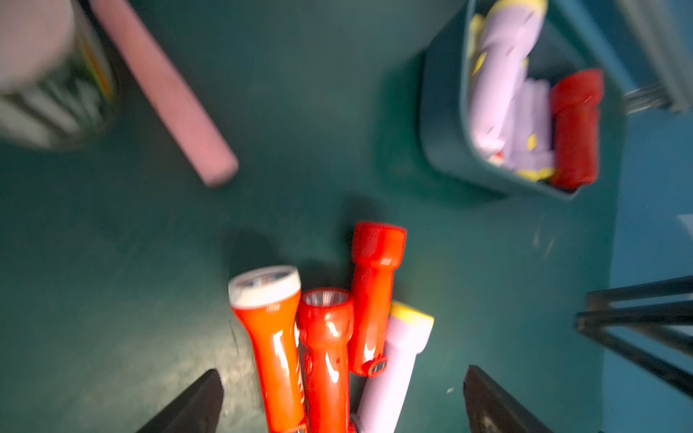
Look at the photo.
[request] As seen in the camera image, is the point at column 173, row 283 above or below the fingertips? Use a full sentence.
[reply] The point at column 173, row 283 appears above the fingertips in the camera image.
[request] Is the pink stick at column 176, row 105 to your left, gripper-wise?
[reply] Yes
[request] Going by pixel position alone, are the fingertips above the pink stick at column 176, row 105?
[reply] No.
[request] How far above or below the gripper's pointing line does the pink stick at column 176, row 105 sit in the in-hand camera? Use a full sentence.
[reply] Viewed through the wrist-mounted camera, the pink stick at column 176, row 105 is displaced vertically from the gripper's boresight by 8.5 cm up.
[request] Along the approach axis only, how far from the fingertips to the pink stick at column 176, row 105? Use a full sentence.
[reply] The gripper's remaining advance to be level with the pink stick at column 176, row 105 is 10.4 cm.
